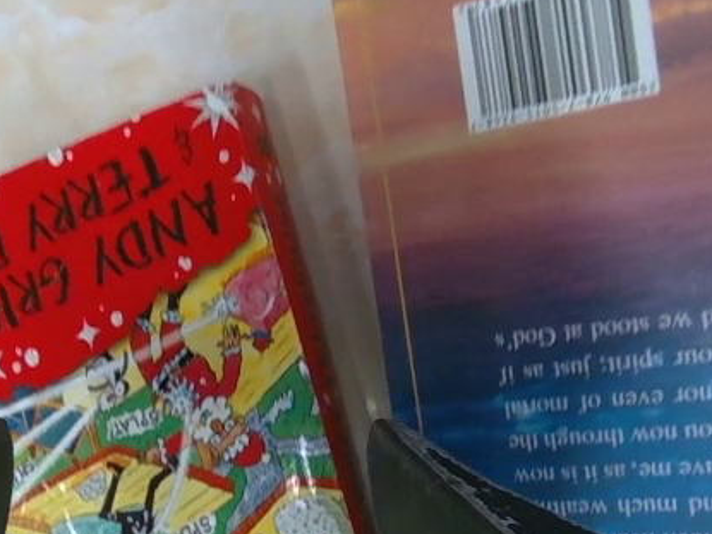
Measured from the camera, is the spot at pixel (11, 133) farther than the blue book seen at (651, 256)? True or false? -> True.
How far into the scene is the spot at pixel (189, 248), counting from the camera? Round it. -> Approximately 16 centimeters.
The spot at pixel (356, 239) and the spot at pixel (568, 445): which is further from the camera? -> The spot at pixel (356, 239).
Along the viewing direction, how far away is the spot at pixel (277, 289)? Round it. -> Approximately 16 centimeters.
